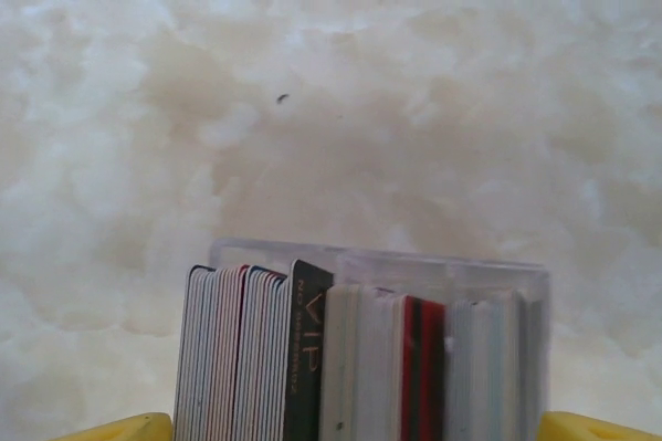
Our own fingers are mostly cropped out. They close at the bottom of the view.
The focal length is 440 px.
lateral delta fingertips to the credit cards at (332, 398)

Left: 6 mm.

